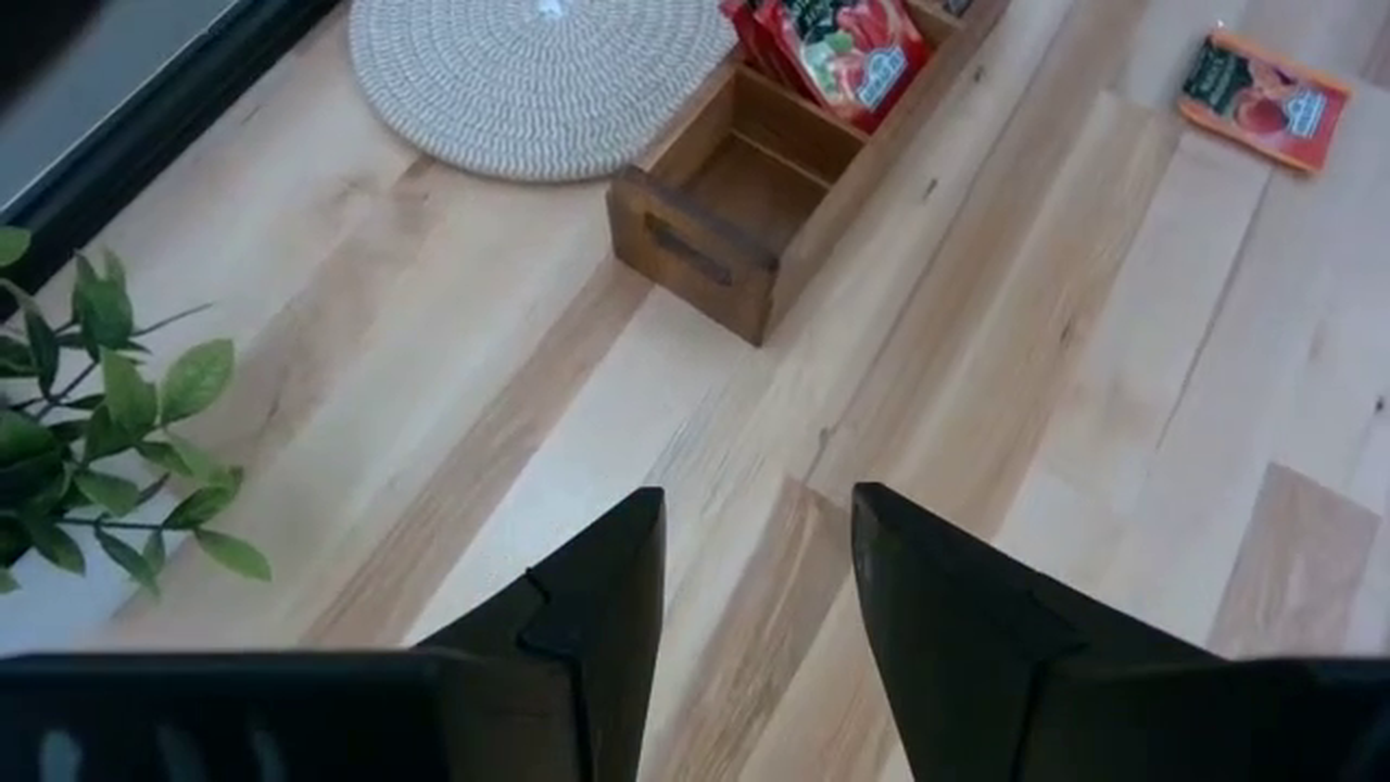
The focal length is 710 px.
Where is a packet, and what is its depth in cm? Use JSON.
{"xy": [852, 42], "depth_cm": 28.7}
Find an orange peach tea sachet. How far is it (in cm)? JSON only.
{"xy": [1256, 98], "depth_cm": 34.9}
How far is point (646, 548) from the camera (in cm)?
8.6
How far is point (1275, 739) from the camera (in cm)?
3.7
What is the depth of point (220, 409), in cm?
28.7
